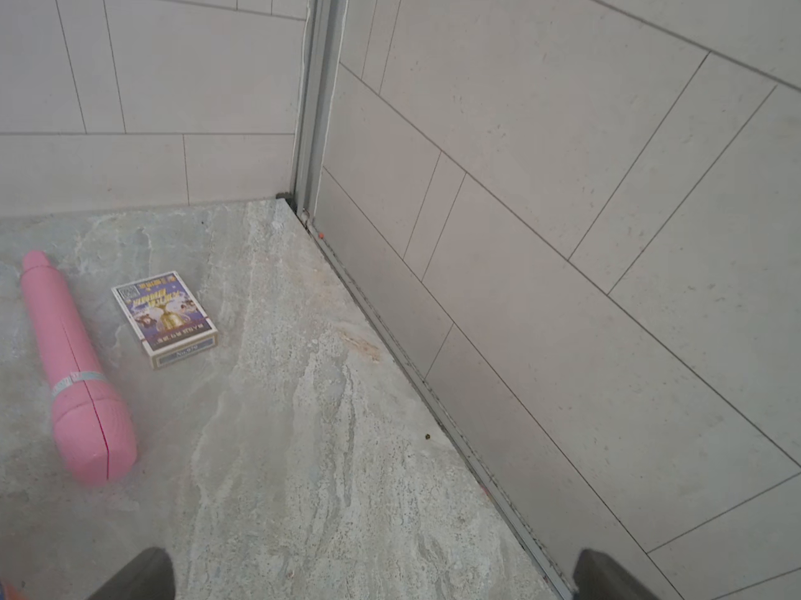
How far sideways must you move the gripper to be aligned with the pink tube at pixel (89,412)? (Unit: cm) A rough figure will do. Say it as you would aloud.
nineteen centimetres left

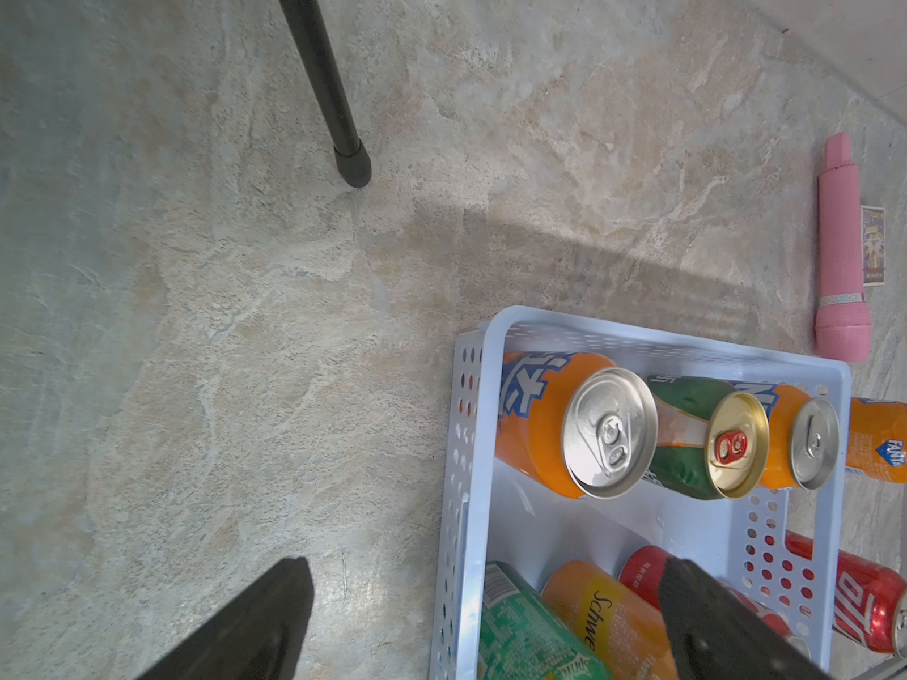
How far sideways must you move the gripper to be aligned with the orange can at pixel (897,435)? (Unit: cm) A rough figure will do. Say it as you would aloud.
thirty-four centimetres right

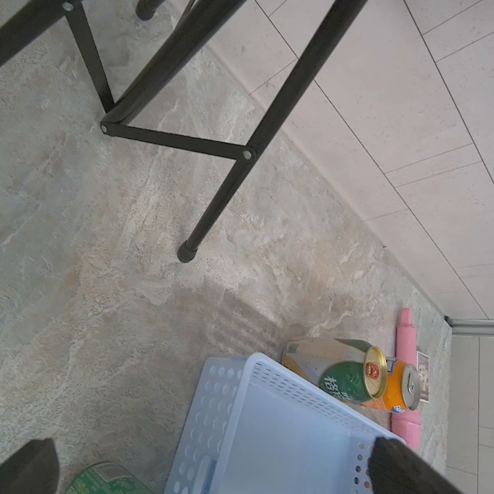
How far sideways must you move the gripper to be aligned with the light-blue basket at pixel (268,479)? (Unit: cm) A rough figure will do. Say it as you would aloud.
six centimetres right

